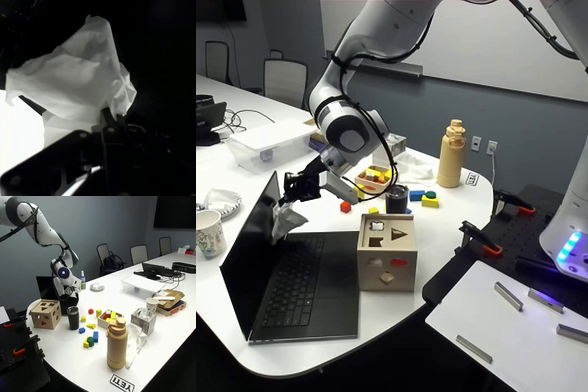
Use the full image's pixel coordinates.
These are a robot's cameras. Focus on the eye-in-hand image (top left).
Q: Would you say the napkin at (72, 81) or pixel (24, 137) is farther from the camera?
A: Pixel (24, 137).
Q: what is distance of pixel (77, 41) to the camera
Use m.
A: 0.174 metres.
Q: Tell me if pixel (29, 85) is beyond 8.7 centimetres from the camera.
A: Yes.
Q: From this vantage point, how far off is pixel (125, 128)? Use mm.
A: 134 millimetres.
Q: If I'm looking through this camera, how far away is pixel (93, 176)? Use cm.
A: 9.1 centimetres.
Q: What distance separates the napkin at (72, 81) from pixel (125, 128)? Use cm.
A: 6.1 centimetres.
